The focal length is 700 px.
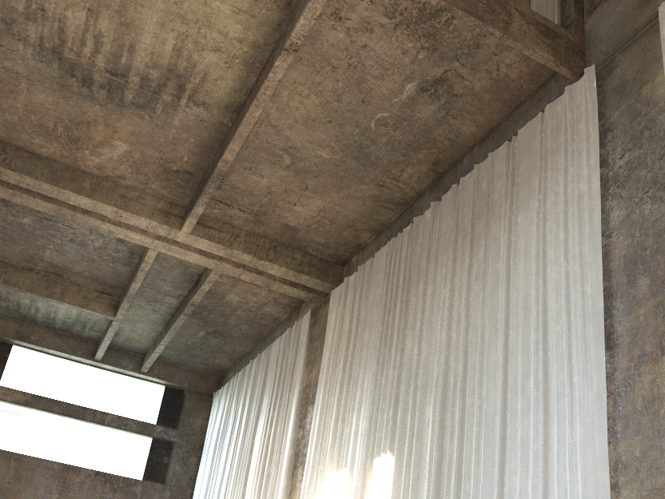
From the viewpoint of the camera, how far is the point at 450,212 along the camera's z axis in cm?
1142

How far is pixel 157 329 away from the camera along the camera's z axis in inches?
794

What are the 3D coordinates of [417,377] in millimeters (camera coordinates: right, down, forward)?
(1290, 1937, 10479)

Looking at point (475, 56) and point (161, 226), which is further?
point (161, 226)

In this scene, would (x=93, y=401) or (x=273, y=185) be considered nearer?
(x=273, y=185)

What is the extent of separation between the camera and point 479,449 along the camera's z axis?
27.7 ft

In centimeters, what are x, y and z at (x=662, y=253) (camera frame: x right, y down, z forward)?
(333, 5, 713)

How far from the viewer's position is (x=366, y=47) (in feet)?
34.1

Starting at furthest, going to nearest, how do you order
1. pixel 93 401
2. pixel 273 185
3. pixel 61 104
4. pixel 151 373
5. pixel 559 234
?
pixel 93 401 → pixel 151 373 → pixel 273 185 → pixel 61 104 → pixel 559 234

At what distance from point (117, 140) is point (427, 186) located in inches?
221

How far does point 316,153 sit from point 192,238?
11.6ft

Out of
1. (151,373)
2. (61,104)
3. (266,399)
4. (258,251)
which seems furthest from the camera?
(151,373)

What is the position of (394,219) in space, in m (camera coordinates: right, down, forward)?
(1.21, -0.57, 13.87)

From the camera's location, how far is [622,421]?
6745 mm

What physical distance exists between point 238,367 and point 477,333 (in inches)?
512

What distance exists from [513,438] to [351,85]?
5.88 metres

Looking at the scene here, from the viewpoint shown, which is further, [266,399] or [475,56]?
[266,399]

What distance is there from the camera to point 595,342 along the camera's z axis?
7.30 metres

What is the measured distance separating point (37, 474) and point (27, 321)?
4523 millimetres

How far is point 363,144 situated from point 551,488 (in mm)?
6826

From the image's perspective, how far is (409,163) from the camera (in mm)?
12390

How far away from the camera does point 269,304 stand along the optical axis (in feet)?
58.3

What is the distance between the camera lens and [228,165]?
40.2 feet
